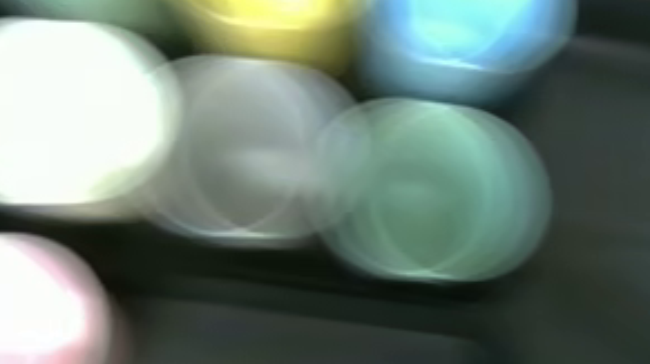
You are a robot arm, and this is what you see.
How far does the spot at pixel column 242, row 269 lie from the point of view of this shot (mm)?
361 millimeters
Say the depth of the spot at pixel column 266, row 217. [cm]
30.8 centimeters
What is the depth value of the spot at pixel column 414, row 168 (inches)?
12.5 inches
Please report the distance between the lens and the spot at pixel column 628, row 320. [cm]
38.1 centimeters
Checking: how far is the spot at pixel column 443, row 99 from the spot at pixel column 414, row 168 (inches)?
1.7 inches
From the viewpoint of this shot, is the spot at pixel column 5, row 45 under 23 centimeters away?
no
